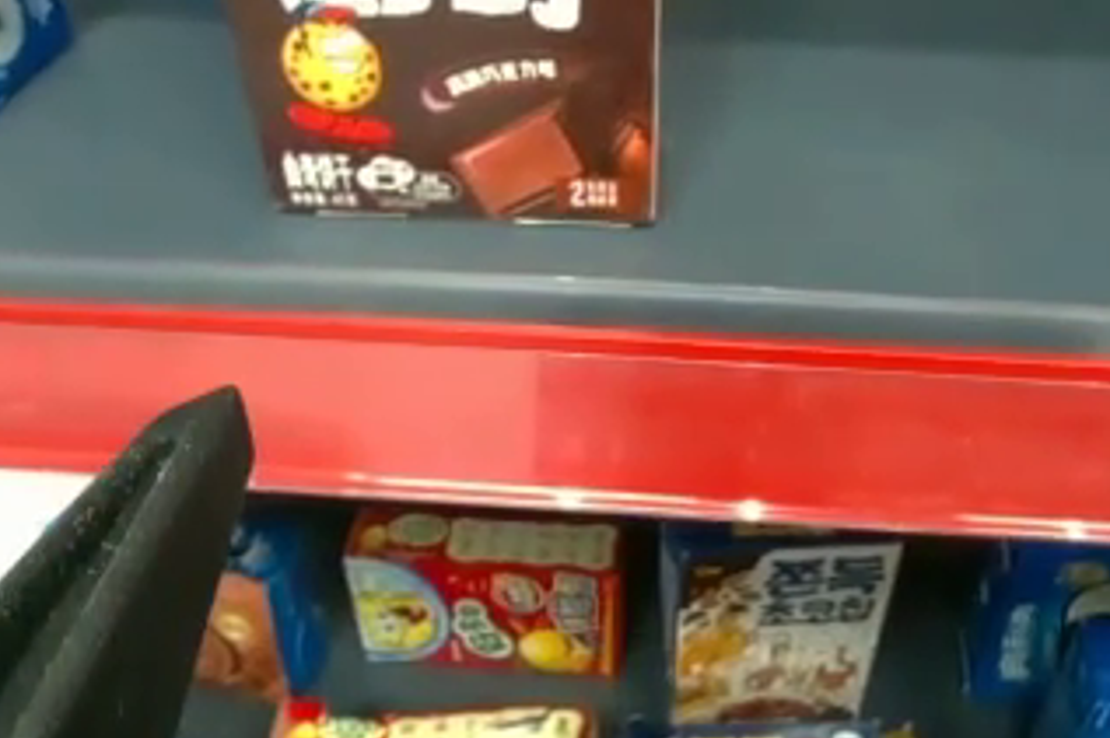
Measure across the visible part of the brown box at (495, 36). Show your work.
Actual size: about 8.5 cm
Opposite edges: (236, 36), (656, 36)
Apparent size = 656 - 236 = 420 px
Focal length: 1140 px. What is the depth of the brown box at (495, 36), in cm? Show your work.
Depth = focal length * actual size / apparent size = 1140 * 8.5 / 420 = 23.1 cm
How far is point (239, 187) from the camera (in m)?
0.263
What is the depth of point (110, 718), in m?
0.091
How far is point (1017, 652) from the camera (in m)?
0.594
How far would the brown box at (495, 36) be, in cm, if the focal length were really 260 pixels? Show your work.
Depth = focal length * actual size / apparent size = 260 * 8.5 / 420 = 5.3 cm
